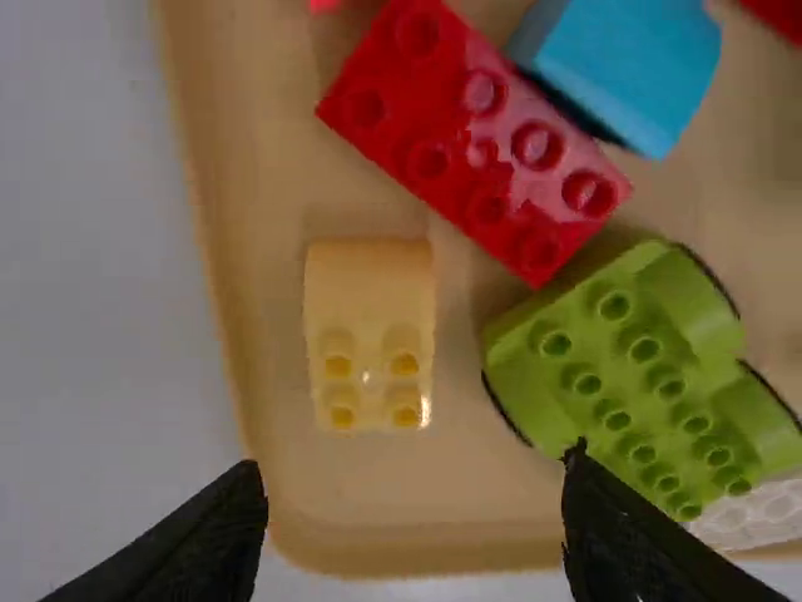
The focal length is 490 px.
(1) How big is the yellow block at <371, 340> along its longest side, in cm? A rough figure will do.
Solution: 5
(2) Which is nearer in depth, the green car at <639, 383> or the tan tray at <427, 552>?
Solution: green car
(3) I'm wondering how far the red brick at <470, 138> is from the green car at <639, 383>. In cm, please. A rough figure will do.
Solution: 8
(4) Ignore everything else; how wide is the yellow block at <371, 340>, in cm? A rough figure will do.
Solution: 3
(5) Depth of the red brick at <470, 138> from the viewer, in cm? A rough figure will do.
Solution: 10
